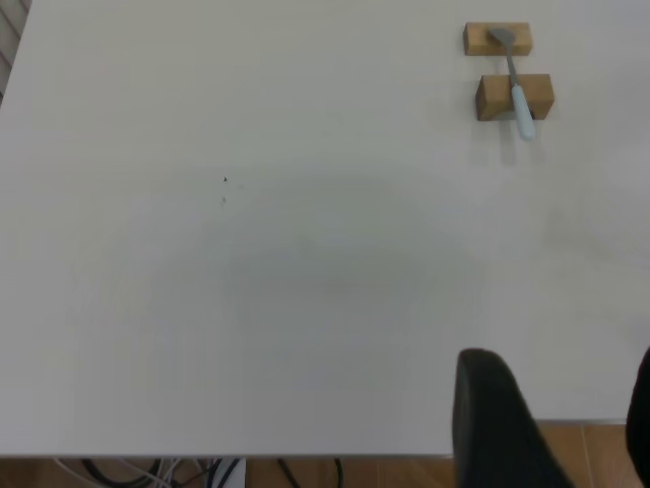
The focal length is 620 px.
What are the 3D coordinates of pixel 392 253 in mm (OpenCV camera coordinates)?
(52, 2, 529)

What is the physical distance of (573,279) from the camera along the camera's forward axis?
1.697ft

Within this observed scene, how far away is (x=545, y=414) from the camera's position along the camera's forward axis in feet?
1.53

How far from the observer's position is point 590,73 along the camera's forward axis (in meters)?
0.62

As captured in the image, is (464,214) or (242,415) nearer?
(242,415)

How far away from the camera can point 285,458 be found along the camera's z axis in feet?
1.51

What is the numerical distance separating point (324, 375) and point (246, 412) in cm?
6.5

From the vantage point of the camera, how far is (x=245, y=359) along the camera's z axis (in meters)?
0.49

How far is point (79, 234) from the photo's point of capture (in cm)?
53.7

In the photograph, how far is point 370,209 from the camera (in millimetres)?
548

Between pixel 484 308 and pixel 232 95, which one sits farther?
pixel 232 95

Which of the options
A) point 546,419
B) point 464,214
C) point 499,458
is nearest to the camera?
point 499,458

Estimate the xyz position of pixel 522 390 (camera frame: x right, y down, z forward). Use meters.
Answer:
(0.145, 0.106, 0.476)

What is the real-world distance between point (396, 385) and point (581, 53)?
0.39m

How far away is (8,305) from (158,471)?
931 millimetres

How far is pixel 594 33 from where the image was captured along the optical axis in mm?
640

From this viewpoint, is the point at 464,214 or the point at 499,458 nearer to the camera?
the point at 499,458

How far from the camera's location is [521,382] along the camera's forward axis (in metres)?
0.48

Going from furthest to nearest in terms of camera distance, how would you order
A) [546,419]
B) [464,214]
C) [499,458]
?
[464,214]
[546,419]
[499,458]

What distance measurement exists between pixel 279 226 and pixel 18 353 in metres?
0.23

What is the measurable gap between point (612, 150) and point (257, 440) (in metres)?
0.41

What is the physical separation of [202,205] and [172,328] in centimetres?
11.5

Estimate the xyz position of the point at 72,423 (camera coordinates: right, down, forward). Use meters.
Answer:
(-0.192, 0.128, 0.466)
